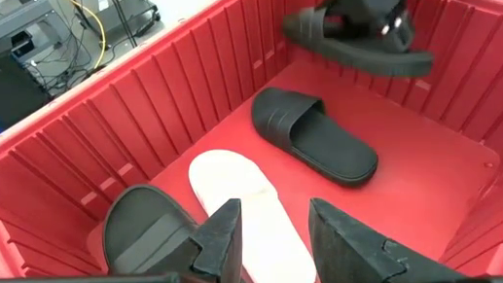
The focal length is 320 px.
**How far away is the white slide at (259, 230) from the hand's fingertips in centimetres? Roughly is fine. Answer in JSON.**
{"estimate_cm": 31}

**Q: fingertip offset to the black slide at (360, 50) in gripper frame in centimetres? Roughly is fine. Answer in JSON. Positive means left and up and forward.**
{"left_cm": -13, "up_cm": 4, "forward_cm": 31}

